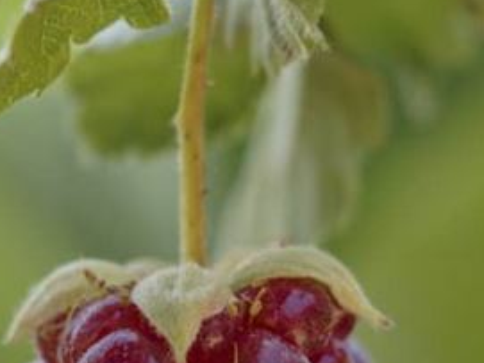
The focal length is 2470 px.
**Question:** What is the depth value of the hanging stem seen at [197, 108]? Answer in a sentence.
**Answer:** The hanging stem seen at [197, 108] sits 12.4 cm from the camera.

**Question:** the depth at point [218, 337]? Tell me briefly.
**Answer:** The distance from the camera to point [218, 337] is 12.5 cm.

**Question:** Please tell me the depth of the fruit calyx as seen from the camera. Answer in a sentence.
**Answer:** The image puts the fruit calyx at a depth of 12.2 cm.

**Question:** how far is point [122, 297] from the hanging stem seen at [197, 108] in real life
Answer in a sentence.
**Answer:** The estimated distance from point [122, 297] to the hanging stem seen at [197, 108] is 1.0 cm.

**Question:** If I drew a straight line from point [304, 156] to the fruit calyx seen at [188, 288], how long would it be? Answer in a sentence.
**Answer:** The straight-line distance between point [304, 156] and the fruit calyx seen at [188, 288] is 2.7 cm.

